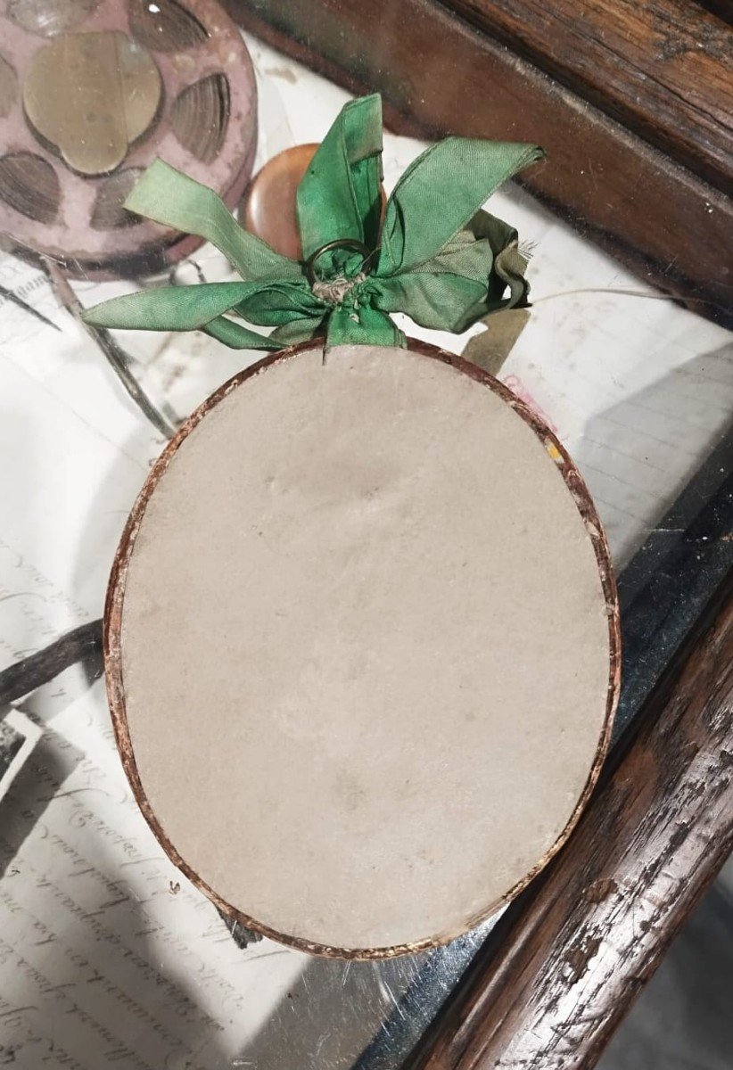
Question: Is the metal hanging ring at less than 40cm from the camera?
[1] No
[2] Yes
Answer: 2

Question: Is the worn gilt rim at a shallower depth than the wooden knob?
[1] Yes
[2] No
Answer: 1

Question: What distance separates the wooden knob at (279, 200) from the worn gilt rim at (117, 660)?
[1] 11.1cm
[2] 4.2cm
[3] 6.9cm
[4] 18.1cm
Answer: 1

